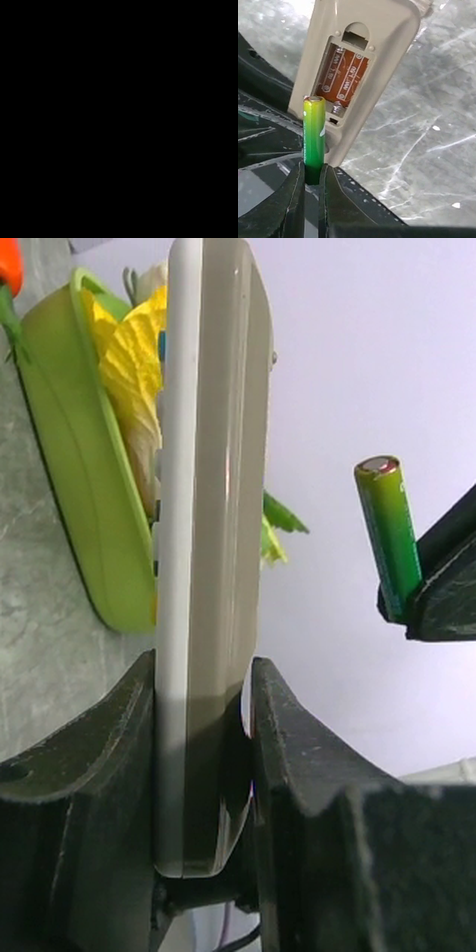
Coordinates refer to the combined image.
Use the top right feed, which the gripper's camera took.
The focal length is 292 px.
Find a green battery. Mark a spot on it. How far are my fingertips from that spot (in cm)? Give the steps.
Where the fingertips would meet: at (313, 169), depth ≈ 14.9 cm
Green battery: at (313, 130), depth ≈ 13.3 cm
Ahead = object depth − fingertip depth = 13.3 − 14.9 = -1.6 cm
Right of the fingertips ≈ 0.1 cm
Down from the fingertips ≈ -2.0 cm
Straight-line distance = √(ahead² + right² + down²) = √((-1.6)² + 0.1² + (-2.0)²) = 2.6 cm
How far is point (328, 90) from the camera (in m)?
0.17
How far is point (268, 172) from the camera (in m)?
0.48
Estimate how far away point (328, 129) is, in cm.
18.0
